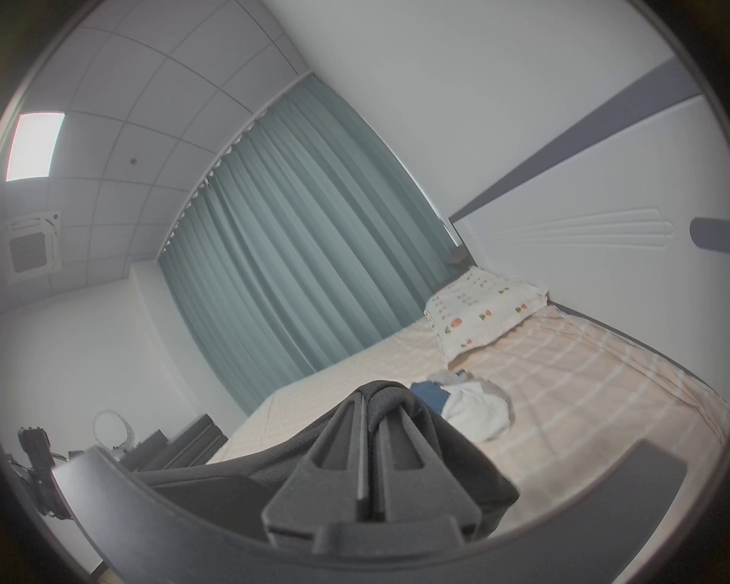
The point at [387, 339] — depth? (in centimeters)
130.7 cm

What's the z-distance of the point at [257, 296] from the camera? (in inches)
72.1 in

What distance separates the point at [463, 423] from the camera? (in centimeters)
34.0 cm

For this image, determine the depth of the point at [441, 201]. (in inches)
44.6 in

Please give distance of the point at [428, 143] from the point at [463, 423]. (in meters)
1.052 m

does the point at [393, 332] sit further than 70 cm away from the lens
Yes

